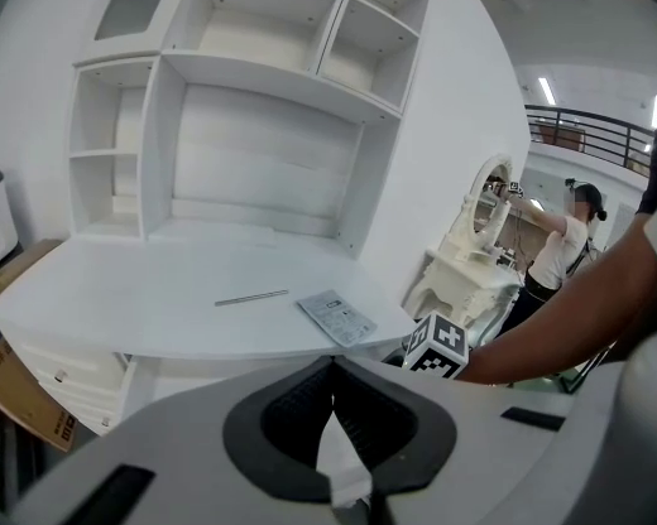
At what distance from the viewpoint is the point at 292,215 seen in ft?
2.547

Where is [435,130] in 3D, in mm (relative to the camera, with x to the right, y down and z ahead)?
(553, -688, 800)

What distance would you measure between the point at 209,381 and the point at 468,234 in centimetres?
161.1

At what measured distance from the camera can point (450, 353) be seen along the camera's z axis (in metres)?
0.199

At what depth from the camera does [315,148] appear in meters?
0.688

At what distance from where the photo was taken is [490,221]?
1.327 m

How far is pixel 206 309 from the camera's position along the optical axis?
0.308 meters

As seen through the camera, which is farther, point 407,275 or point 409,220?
point 407,275

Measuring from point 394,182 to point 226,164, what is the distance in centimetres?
74.9

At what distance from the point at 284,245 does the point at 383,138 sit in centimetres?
51.2

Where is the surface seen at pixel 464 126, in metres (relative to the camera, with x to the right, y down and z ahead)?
(0.791, -0.796, 0.836)

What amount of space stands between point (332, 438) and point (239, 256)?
48.1cm

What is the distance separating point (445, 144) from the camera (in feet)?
2.819

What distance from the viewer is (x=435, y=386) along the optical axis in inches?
2.48

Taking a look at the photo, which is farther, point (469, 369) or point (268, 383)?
point (469, 369)

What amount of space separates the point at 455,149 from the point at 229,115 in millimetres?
1153

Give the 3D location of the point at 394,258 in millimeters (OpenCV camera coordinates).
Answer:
(405, -27, 1130)

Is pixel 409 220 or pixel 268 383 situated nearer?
pixel 268 383

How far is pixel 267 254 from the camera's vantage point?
0.559 meters

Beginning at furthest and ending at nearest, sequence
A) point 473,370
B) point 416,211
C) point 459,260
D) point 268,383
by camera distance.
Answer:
point 459,260
point 416,211
point 473,370
point 268,383

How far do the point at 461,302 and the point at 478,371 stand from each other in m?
0.950

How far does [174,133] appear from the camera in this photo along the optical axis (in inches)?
18.63

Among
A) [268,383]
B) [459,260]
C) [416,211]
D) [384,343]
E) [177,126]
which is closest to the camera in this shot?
[268,383]
